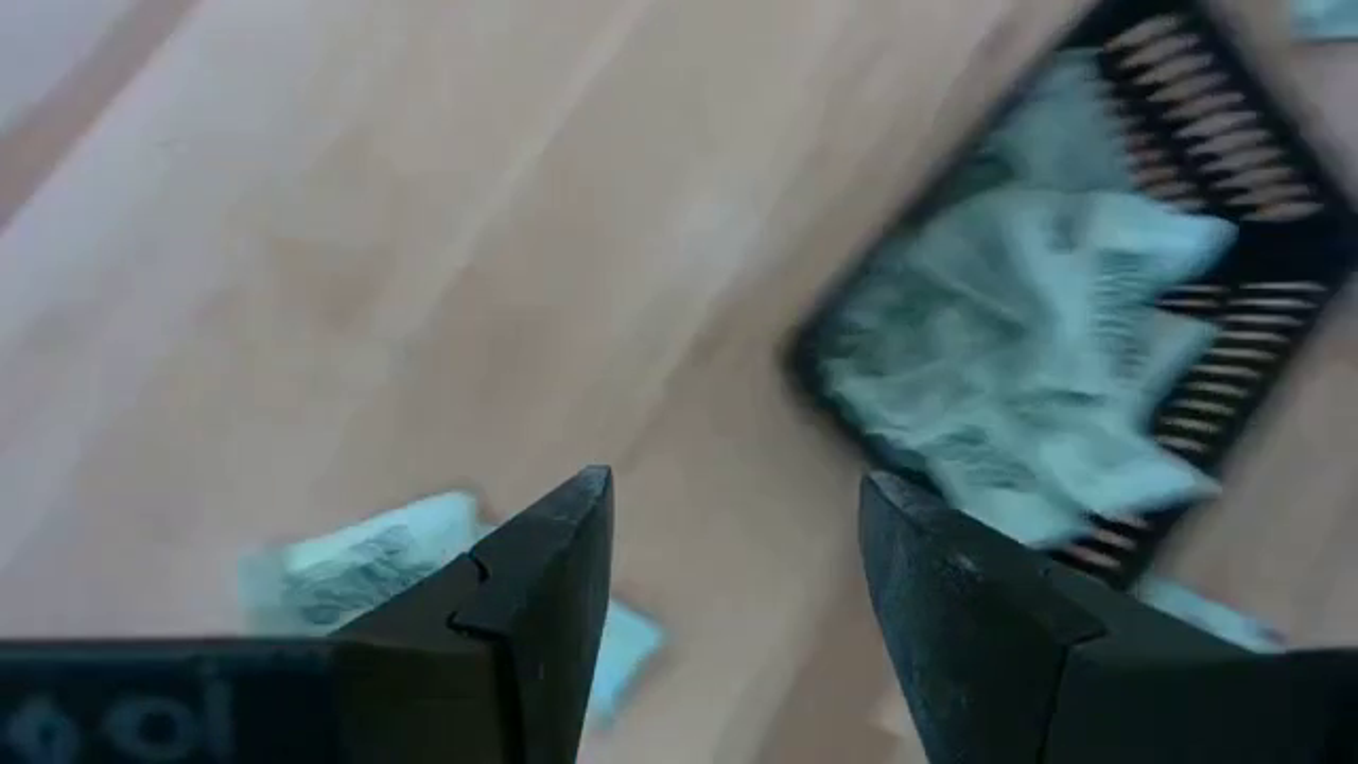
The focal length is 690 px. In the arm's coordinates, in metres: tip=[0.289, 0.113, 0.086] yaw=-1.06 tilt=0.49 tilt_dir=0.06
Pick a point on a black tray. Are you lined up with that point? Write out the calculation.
Black tray: pixel (1252, 179)
Going straight down, the gripper lands at: (648, 482)
Error right in the image ≈ 0.169 m
Error up in the image ≈ 0.087 m
Image right, in the arm's axes = (cos(yaw), sin(yaw)) = (cos(-1.06), sin(-1.06)) = (0.489, -0.872)
Image up, in the arm's axes = (-sin(yaw), cos(yaw)) = (0.872, 0.489)
Move = error right × image right + error up × image up = 0.169 × (0.489, -0.872) + 0.087 × (0.872, 0.489) = (0.159, -0.105) m
Target = tip + move = (0.289, 0.113) + (0.159, -0.105) = (0.448, 0.008) m
Length of the move = √(0.159² + (-0.105)²) = 0.191 m
Lined up (within 0.02 m)? 0.191 ≥ 0.02, so no
